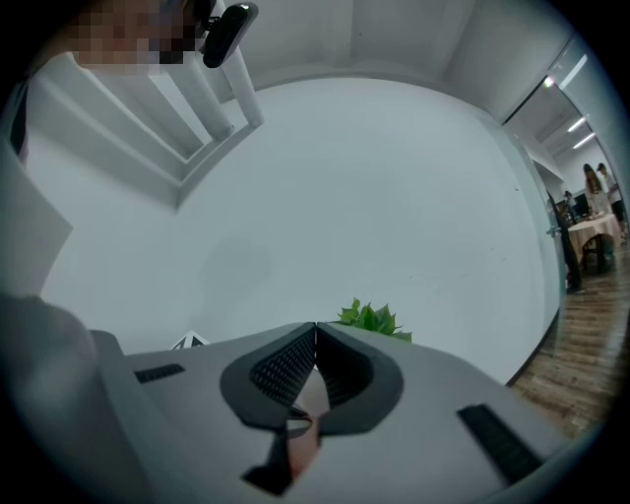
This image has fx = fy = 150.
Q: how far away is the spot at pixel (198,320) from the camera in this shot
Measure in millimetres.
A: 491
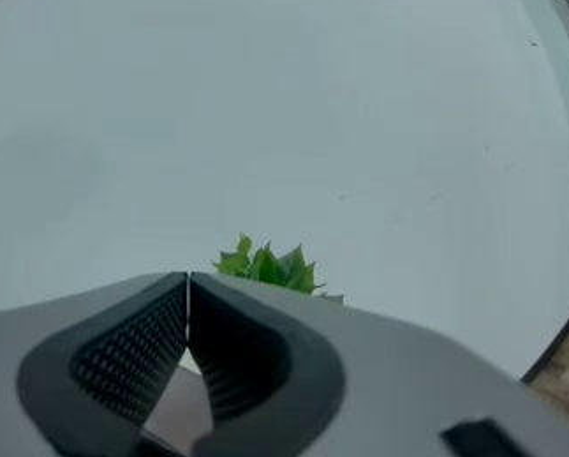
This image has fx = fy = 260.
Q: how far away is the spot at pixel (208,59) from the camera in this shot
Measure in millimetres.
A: 450
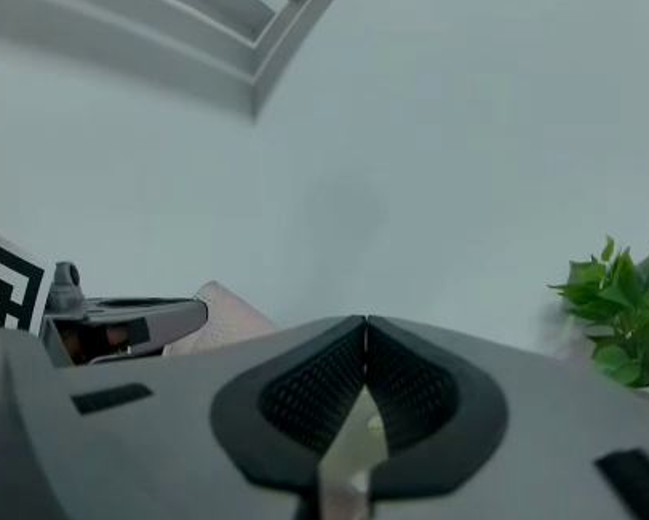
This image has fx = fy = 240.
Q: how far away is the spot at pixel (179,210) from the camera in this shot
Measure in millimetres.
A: 547
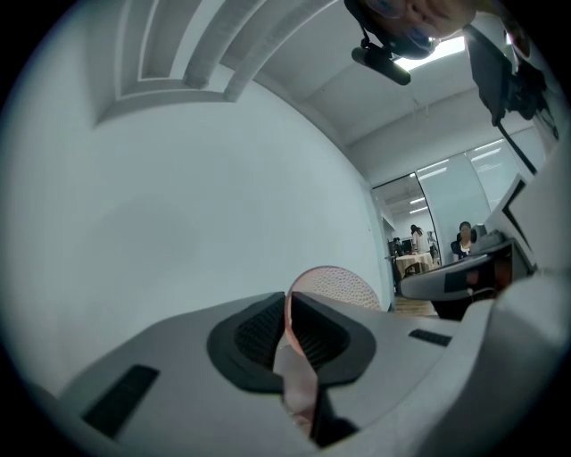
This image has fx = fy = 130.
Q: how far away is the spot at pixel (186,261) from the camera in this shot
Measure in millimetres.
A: 308
